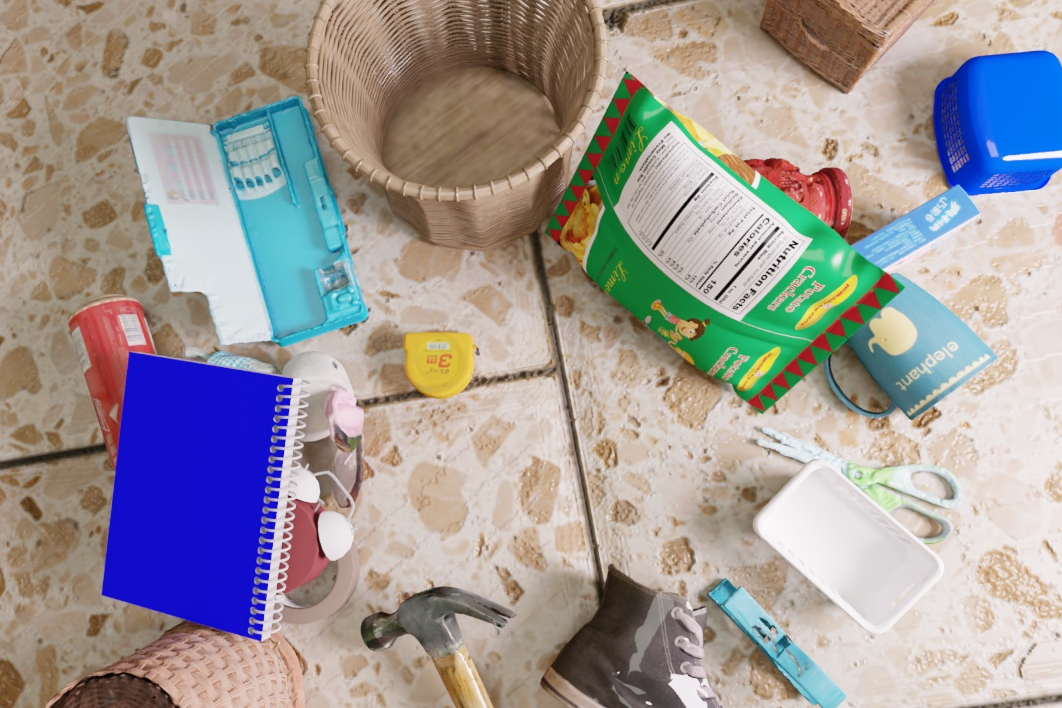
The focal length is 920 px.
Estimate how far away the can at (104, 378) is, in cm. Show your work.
Opposite edges: (70, 319), (114, 464)
True span across the line of sight ≈ 13.8 cm
Apparent span = √((114 - 70)² + (464 - 319)²) = 152 px
Distance from the camera = focal length · true span / apparent span = 920 · 13.8 / 152 = 83.5 cm
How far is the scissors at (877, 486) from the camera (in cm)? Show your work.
Opposite edges: (757, 428), (946, 538)
True span across the line of sight ≈ 18.5 cm
Apparent span = √((946 - 757)² + (538 - 428)²) = 219 px
Distance from the camera = focal length · true span / apparent span = 920 · 18.5 / 219 = 77.7 cm
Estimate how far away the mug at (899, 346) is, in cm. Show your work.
Opposite edges: (942, 304), (856, 412)
True span across the line of sight ≈ 11.5 cm
Apparent span = √((942 - 856)² + (412 - 304)²) = 138 px
Distance from the camera = focal length · true span / apparent span = 920 · 11.5 / 138 = 76.7 cm
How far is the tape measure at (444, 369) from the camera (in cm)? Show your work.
Opposite edges: (404, 364), (474, 364)
True span across the line of sight ≈ 6.3 cm
Apparent span = 474 - 404 = 70 px
Distance from the camera = focal length · true span / apparent span = 920 · 6.3 / 70 = 82.8 cm
